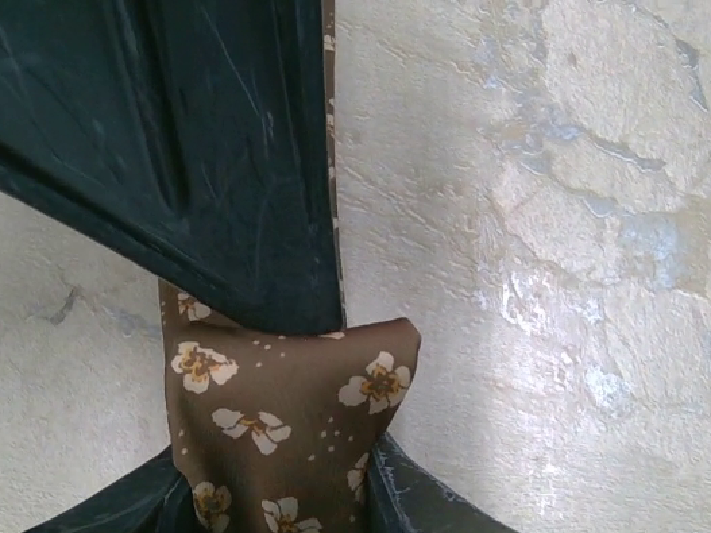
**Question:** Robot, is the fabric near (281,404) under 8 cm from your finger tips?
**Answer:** Yep.

